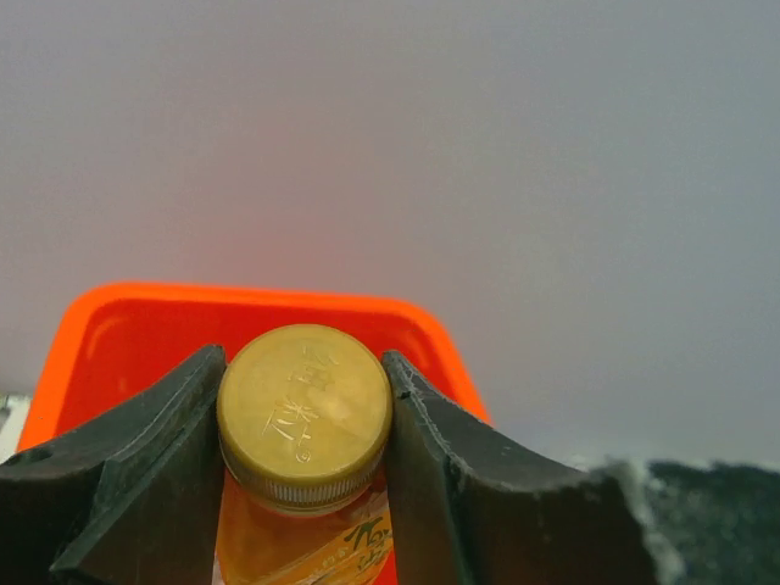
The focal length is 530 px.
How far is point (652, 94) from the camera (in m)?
0.468
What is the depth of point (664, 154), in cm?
50.3
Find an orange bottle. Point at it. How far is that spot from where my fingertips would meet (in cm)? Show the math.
Where the fingertips would meet: at (304, 359), depth ~ 14.9 cm
Orange bottle: at (305, 411), depth ~ 10.9 cm
Ahead = object depth - fingertip depth = 10.9 - 14.9 = -4.0 cm
Right of the fingertips ~ 0.2 cm
Down from the fingertips ~ 0.6 cm
Straight-line distance = sqrt(ahead**2 + right**2 + down**2) = sqrt((-4.0)**2 + 0.2**2 + 0.6**2) = 4.0 cm
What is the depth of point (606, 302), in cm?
62.1
